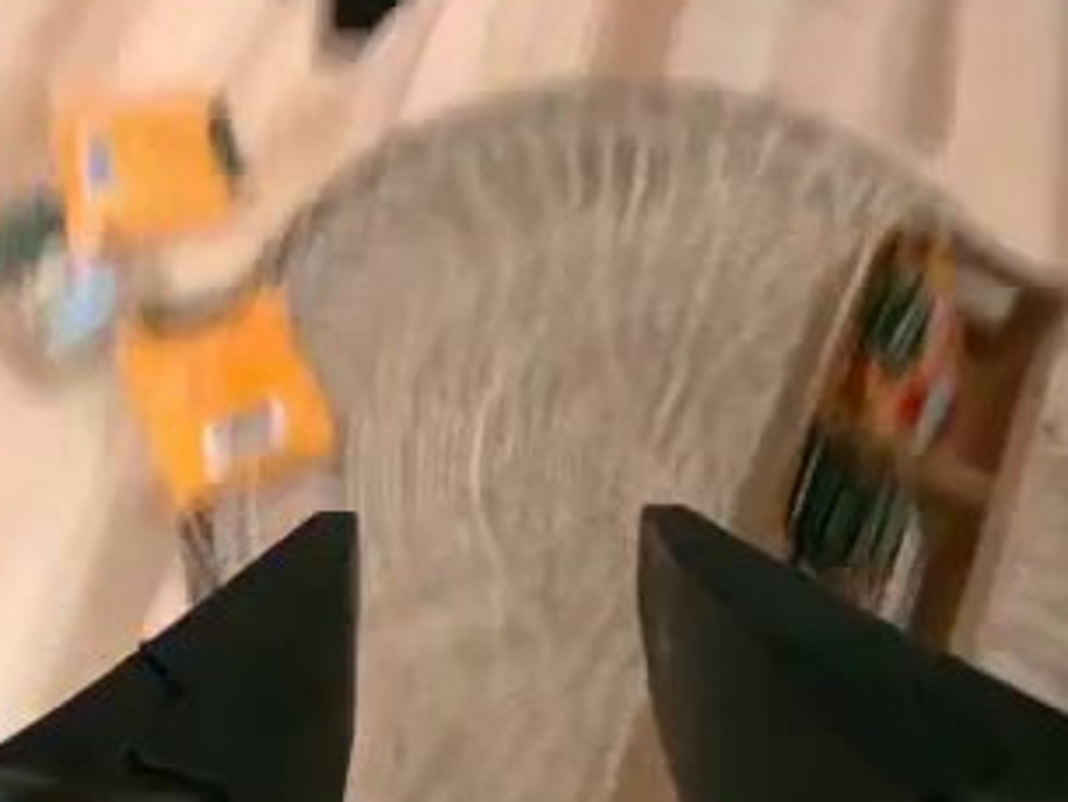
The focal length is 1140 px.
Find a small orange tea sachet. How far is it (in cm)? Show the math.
Pixel: (222, 379)
Edge pixels: (145, 421), (303, 362)
Size in pixels = √((303 - 145)² + (421 - 362)²) = 169 px
Physical size ≈ 6.5 cm
Distance from the camera = focal length · physical size / size in pixels = 1140 · 6.5 / 169 = 43.8 cm
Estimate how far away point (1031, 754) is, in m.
0.061
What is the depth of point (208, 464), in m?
0.432
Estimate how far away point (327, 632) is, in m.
0.088
